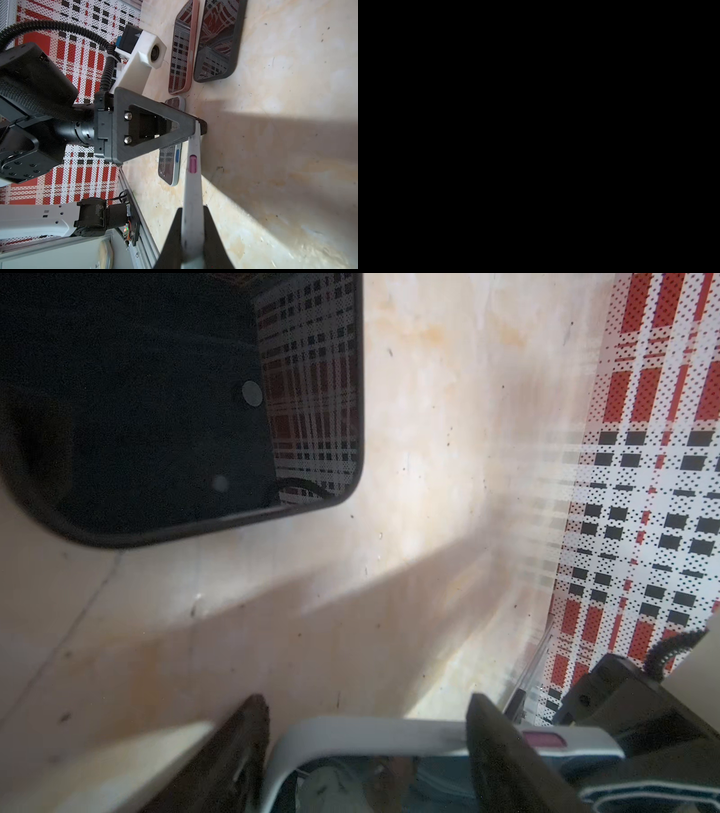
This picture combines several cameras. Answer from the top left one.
> Which is nearer to us in this shot, the black phone case at 218,42 or the blue button at 177,155? Return JSON.
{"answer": "black phone case"}
> Quick check: how far is the white-edged phone at 192,182 from the black phone case at 218,42? Measure in m. Return JSON.
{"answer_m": 0.164}
> Range to point 330,229? Measure in m. Return JSON.
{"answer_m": 0.089}
> camera-to-point 107,137 minus camera-to-white-edged phone at 192,182? Measure in m. Return JSON.
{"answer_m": 0.056}
> Check if point 217,224 is closer to camera than point 248,55. Return JSON.
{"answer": false}
> So how far away from us is point 323,152 in this picture? Measure in m. Return JSON.
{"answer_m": 0.093}
